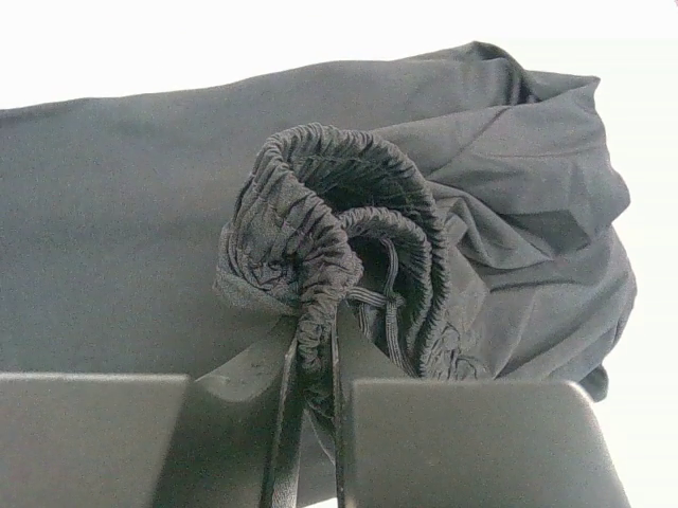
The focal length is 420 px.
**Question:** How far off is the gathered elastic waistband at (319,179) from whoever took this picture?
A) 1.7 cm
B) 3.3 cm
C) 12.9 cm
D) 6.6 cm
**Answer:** C

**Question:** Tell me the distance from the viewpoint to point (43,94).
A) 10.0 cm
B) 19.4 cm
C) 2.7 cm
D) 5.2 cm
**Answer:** B

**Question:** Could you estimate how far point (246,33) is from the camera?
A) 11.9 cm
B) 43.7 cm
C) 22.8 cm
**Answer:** C

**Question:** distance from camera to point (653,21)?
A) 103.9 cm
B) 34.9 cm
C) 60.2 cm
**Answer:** B

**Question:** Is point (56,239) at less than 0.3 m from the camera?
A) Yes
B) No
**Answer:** A

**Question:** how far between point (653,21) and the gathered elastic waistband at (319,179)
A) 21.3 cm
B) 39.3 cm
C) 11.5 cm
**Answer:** B

